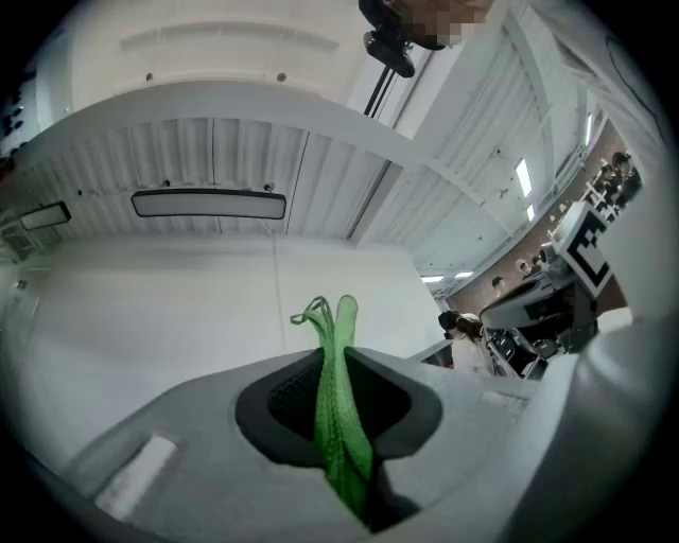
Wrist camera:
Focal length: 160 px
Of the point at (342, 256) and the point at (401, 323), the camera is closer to the point at (401, 323).
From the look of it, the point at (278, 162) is 3.7ft from the camera.
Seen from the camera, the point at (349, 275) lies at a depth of 5.6ft.
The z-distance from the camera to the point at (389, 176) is 4.6ft.
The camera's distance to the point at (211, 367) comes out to 2.6ft.
